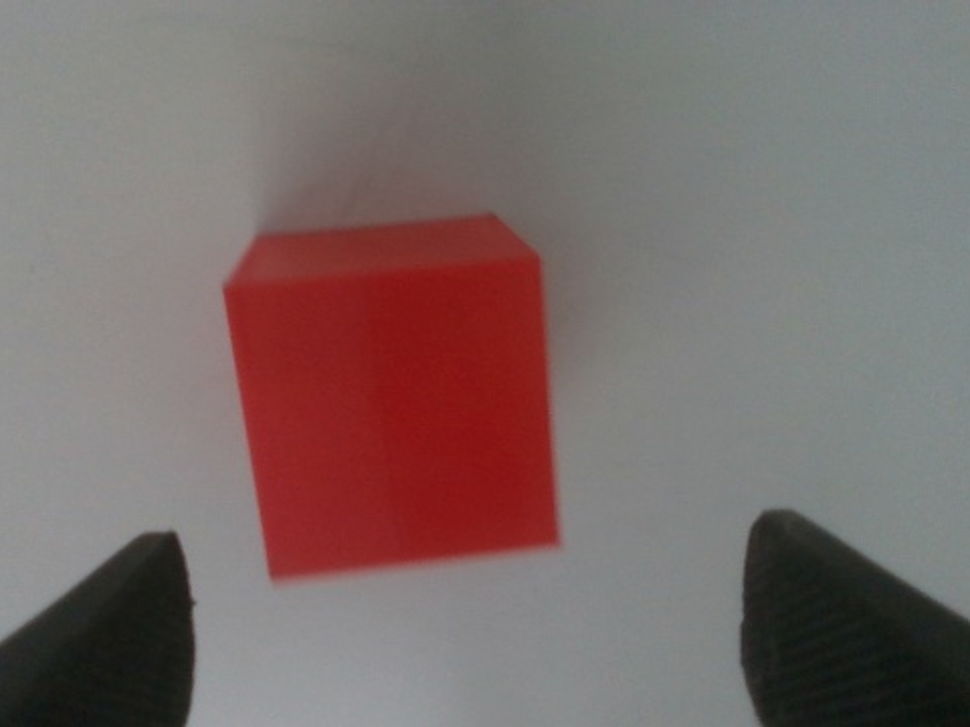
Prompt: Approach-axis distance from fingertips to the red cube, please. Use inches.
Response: Something like 1.1 inches.

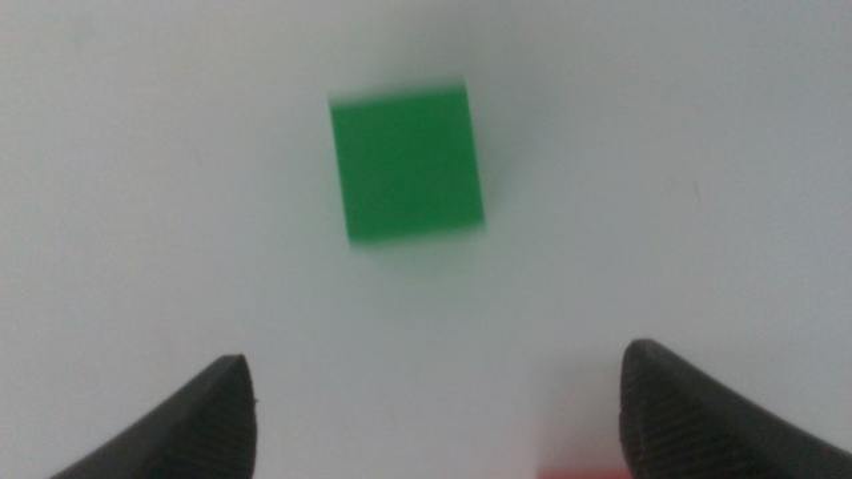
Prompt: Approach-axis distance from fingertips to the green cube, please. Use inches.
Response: Something like 3.8 inches.

